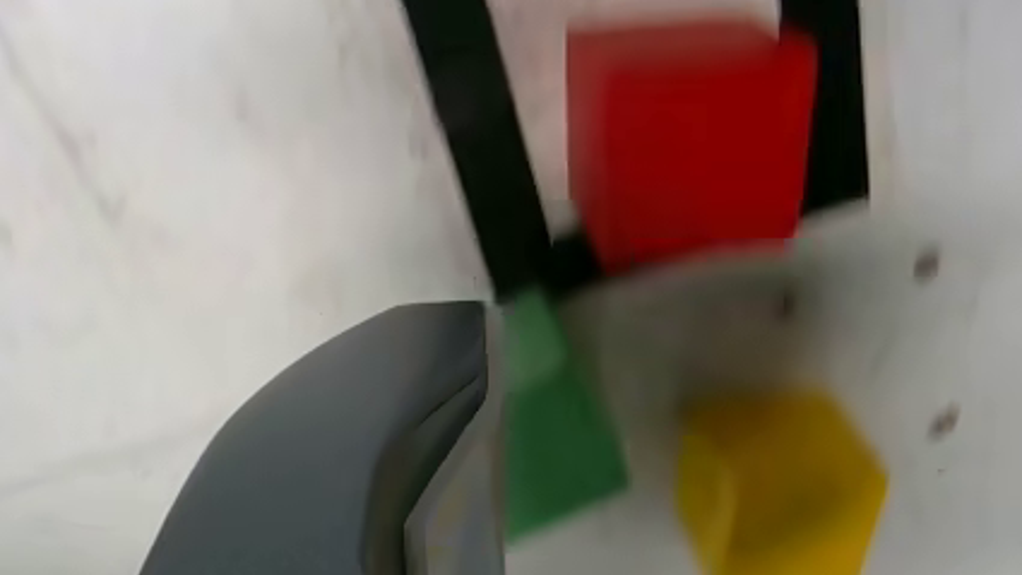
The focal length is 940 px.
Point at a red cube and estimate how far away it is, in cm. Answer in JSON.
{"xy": [686, 111], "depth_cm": 17.6}
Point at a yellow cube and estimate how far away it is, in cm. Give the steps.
Position in the image: (782, 489)
Opposite edges: (679, 493), (883, 493)
Apparent size = 883 - 679 = 204 px
Actual size ≈ 5.4 cm
Depth = focal length · actual size / apparent size = 940 · 5.4 / 204 = 24.9 cm
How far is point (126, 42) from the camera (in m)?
0.19
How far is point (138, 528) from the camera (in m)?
0.26
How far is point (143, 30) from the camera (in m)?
0.19
